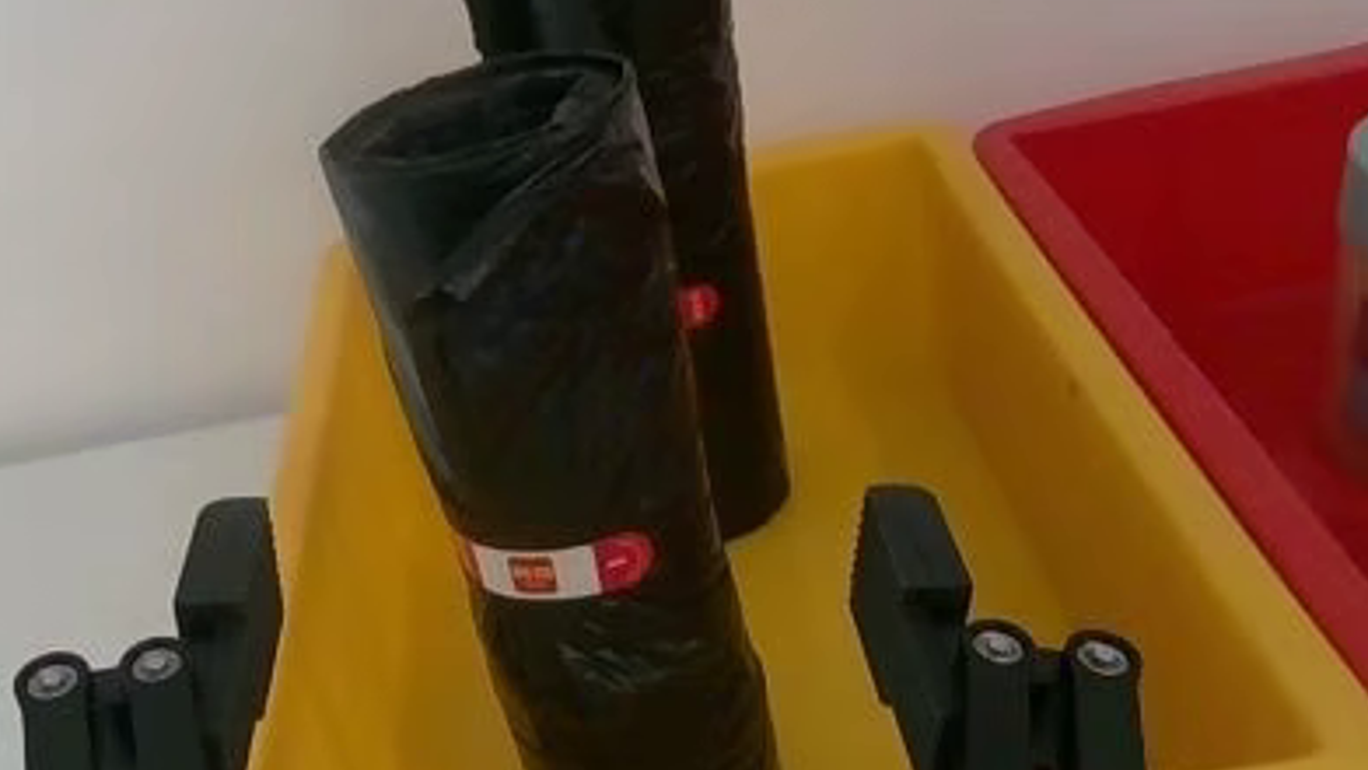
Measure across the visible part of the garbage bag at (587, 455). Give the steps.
Real span ≈ 4.2 cm
Edge pixels: (437, 495), (695, 428)
Span in the image = √((695 − 437)² + (495 − 428)²) = 267 px
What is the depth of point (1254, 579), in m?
0.220
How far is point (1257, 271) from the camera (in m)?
0.391
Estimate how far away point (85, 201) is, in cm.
41.4
